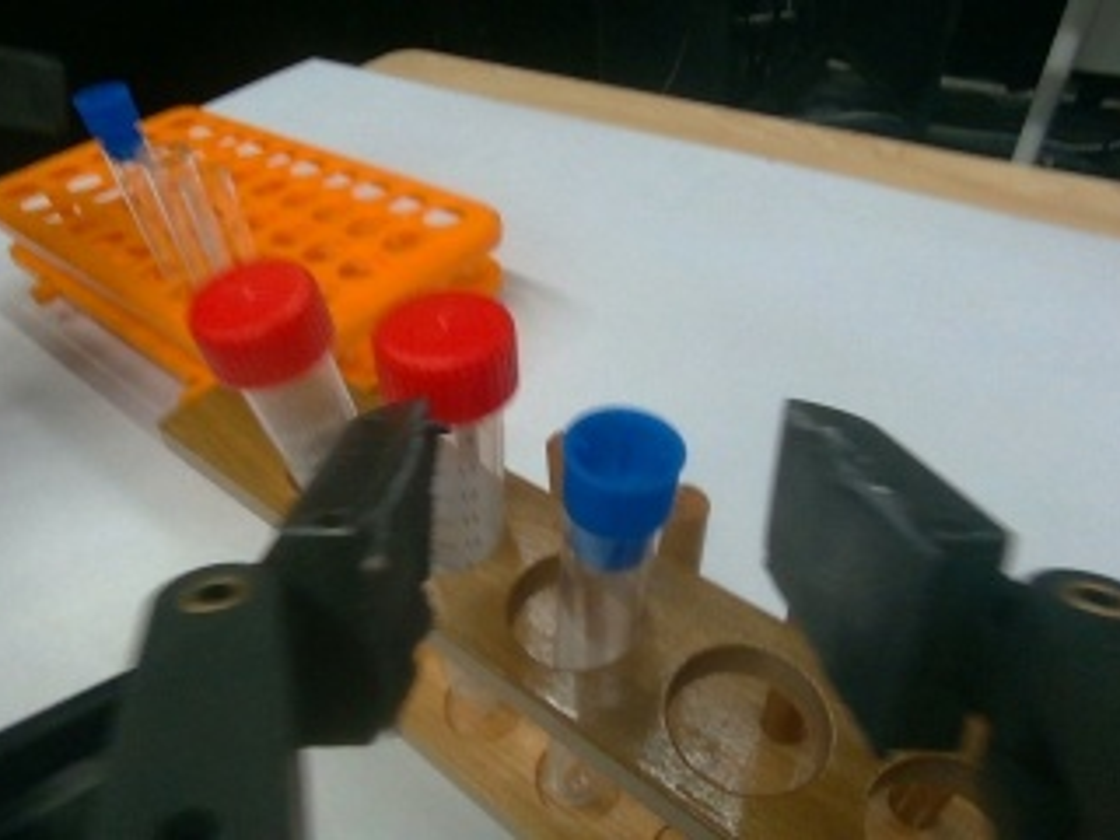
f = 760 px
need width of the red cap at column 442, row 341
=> 0.8 inches
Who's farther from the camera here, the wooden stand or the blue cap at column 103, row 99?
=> the blue cap
